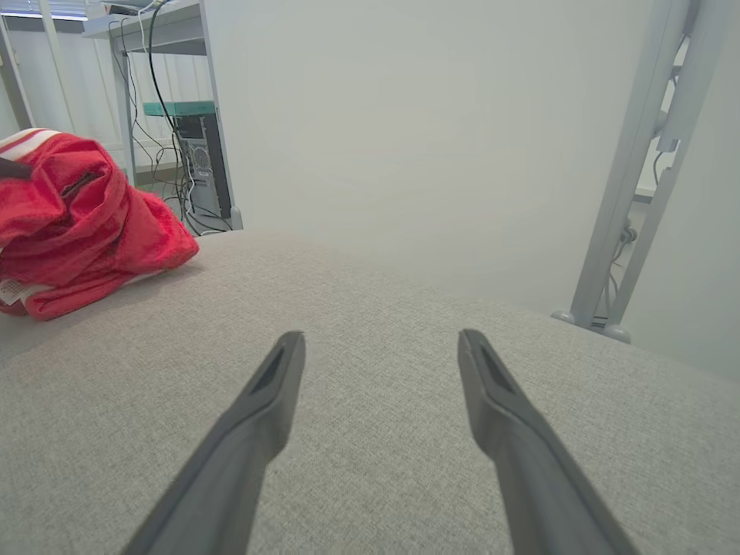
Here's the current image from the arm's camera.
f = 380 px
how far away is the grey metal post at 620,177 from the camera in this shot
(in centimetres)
47.5 centimetres
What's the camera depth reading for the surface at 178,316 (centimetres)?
29.8 centimetres
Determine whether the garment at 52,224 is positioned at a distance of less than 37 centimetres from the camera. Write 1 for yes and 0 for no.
1
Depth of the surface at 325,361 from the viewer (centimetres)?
24.2 centimetres
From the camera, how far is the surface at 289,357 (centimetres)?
9.2 centimetres
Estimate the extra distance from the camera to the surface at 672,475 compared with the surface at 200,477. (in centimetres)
10.2 centimetres
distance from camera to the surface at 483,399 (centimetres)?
7.7 centimetres
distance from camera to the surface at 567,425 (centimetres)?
19.2 centimetres
